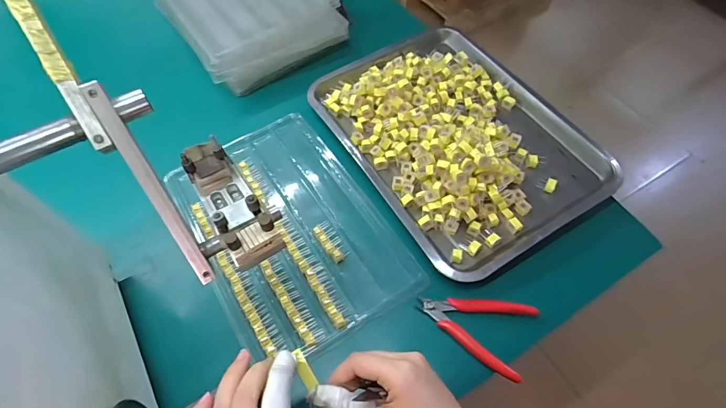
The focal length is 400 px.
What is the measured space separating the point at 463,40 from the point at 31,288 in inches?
24.88

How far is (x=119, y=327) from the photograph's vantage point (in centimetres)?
39.8

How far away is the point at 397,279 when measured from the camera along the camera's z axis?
47.6 centimetres

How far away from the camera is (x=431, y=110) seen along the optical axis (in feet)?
1.850

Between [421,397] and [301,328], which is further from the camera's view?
[301,328]

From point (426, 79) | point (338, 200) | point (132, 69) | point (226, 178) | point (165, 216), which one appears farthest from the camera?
point (132, 69)

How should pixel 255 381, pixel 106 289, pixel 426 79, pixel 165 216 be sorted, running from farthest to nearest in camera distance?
pixel 426 79 > pixel 106 289 > pixel 165 216 > pixel 255 381

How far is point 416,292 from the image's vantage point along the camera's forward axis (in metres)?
0.459

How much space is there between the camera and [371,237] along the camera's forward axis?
19.87 inches

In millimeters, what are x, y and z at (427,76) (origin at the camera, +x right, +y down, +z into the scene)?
(95, -187, 593)

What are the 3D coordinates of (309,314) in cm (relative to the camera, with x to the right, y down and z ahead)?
(-5.9, 12.1, 44.5)

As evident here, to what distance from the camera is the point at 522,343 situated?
0.443 m

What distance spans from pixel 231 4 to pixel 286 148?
26.2 centimetres

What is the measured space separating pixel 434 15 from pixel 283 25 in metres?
1.366

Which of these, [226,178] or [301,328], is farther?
[301,328]

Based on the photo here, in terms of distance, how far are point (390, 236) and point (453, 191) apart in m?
0.094

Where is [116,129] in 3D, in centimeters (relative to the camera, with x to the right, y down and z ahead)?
(-18.1, -5.5, 29.7)

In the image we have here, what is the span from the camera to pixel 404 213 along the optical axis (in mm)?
489

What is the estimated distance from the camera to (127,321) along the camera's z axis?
0.418 meters

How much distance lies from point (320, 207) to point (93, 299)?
261 mm

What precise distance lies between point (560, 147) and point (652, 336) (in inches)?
46.10

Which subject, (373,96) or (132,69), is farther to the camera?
(132,69)

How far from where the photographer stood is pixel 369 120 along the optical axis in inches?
22.85
